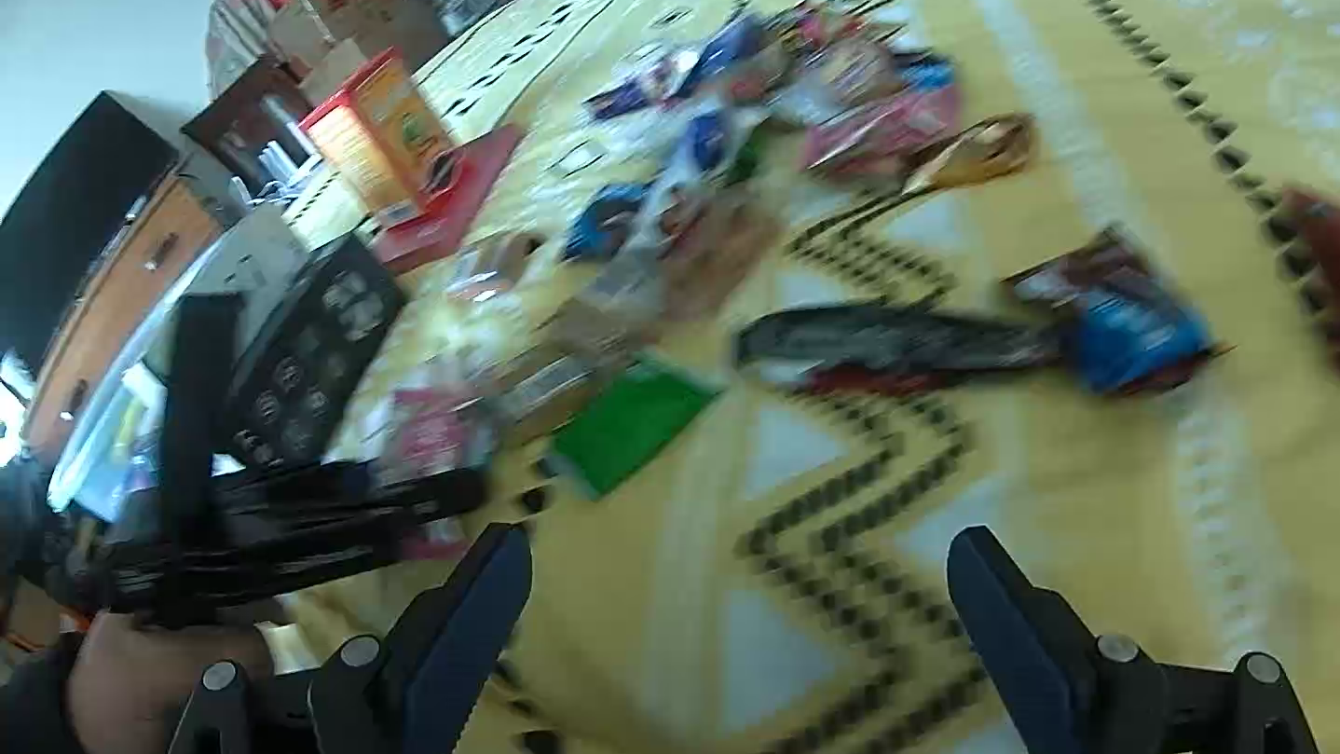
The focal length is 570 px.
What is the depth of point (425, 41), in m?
1.46
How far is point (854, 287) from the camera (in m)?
0.23
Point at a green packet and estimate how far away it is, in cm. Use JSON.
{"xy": [635, 427], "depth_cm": 21.6}
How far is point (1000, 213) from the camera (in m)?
0.22
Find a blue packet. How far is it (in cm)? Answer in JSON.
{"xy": [1128, 324], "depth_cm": 14.6}
